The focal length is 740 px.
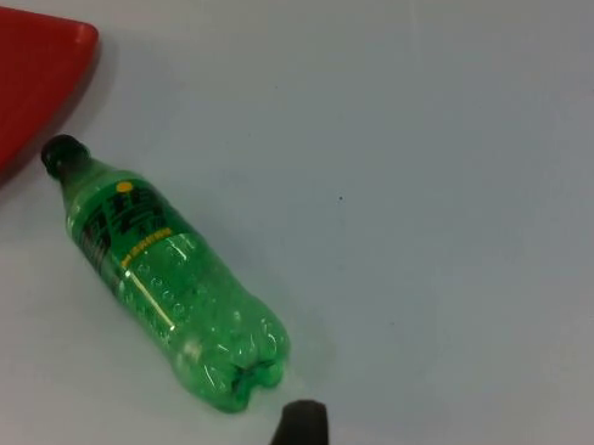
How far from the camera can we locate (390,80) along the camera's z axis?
61.6 cm

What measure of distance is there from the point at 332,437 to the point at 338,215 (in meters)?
0.166

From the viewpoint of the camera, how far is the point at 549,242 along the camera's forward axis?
0.494m

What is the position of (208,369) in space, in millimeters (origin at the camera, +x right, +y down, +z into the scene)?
(-48, 80, 404)

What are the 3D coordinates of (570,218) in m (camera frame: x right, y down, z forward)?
(0.186, -0.003, 0.508)

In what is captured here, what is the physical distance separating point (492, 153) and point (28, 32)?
412 mm

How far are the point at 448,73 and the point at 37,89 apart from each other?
334 millimetres

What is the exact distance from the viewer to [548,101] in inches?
23.16

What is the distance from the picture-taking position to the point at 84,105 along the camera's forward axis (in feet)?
2.015

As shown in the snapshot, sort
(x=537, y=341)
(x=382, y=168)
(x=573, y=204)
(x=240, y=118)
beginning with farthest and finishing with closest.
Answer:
1. (x=240, y=118)
2. (x=382, y=168)
3. (x=573, y=204)
4. (x=537, y=341)

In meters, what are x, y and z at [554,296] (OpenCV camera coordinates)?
(0.162, 0.046, 0.465)

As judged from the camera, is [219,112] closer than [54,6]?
Yes

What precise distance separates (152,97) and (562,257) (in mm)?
344

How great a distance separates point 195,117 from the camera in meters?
0.598

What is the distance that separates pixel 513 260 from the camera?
486 millimetres

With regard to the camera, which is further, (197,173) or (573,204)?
(197,173)

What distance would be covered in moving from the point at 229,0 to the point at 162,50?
0.092 m

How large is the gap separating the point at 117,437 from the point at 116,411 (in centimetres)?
1.6

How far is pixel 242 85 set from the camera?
0.622m

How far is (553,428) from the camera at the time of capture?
0.407 m

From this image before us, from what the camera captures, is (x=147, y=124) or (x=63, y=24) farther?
(x=63, y=24)

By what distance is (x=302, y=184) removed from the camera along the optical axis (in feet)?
1.782

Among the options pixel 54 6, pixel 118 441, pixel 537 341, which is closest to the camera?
pixel 118 441
